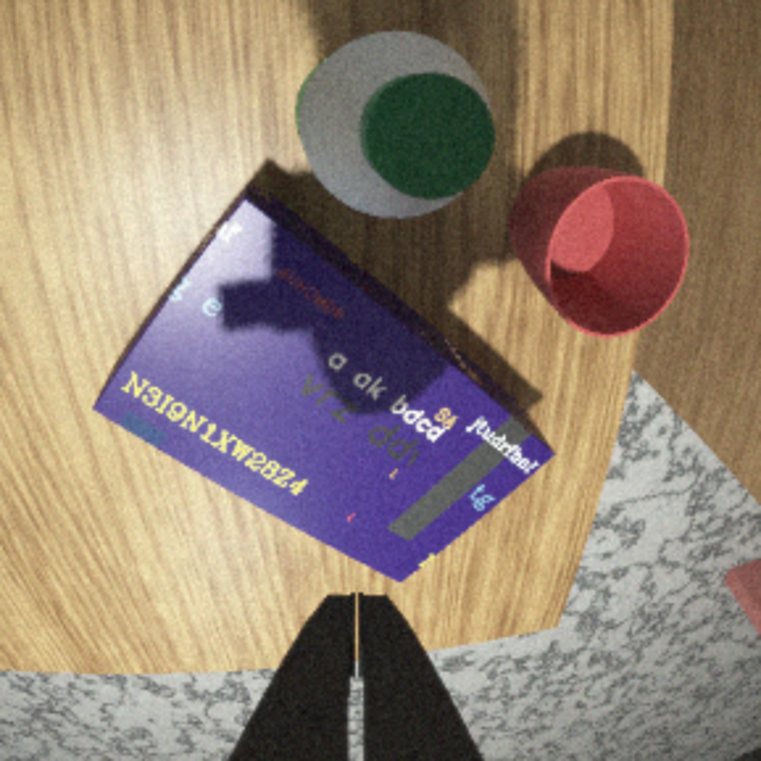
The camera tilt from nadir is 31 degrees.
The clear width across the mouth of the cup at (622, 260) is 6.8 centimeters.
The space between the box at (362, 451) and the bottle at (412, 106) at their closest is 2.5 centimeters.
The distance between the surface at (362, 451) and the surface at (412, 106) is 17.4 centimeters.
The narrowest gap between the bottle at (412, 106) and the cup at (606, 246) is 4.9 centimeters.
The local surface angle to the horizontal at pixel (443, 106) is 0 degrees.
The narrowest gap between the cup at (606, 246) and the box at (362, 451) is 4.9 centimeters.
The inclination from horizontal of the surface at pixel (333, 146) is 59 degrees.
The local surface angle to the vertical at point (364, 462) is 90 degrees.
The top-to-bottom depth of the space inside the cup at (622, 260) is 5.4 centimeters.
